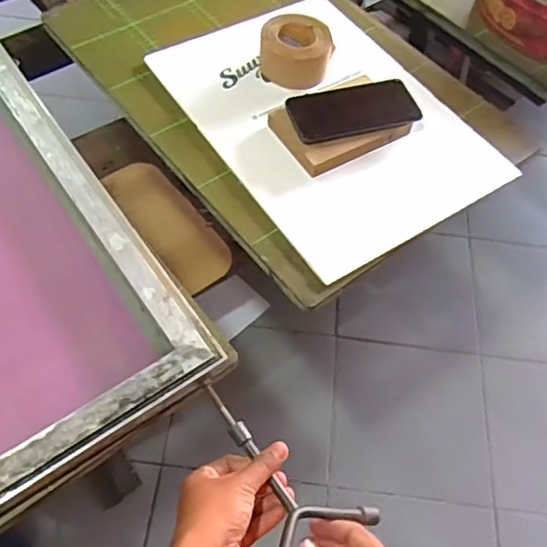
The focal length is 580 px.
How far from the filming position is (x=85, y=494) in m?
1.316

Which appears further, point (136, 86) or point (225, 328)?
point (225, 328)

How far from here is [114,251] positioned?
582 mm

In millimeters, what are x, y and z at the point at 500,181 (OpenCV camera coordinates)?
(272, -111, 695)

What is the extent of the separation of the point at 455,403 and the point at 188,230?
2.733 ft

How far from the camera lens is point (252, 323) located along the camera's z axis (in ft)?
5.214

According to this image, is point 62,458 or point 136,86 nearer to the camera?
point 62,458

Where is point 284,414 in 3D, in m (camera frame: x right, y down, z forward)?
(0.028, 0.369, 1.525)

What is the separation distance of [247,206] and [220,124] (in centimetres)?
12.9

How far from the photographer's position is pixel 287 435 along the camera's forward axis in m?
1.500

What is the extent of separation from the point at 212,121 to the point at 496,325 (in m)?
1.214

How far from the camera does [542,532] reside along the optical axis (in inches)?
53.79

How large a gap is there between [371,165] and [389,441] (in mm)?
943

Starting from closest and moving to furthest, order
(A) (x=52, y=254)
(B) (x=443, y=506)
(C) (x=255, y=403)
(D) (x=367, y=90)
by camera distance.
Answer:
1. (A) (x=52, y=254)
2. (D) (x=367, y=90)
3. (B) (x=443, y=506)
4. (C) (x=255, y=403)

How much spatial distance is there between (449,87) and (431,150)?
0.378 feet

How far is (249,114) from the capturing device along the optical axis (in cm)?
73.5

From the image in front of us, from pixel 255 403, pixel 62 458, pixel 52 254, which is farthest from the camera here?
pixel 255 403

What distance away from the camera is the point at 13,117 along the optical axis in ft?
2.144

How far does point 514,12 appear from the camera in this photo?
2.705 feet

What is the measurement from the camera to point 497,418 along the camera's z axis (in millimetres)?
1498

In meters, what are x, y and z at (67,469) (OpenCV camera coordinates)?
(-0.175, 0.166, 0.495)

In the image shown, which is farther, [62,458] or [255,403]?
[255,403]

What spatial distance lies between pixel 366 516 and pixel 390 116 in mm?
462
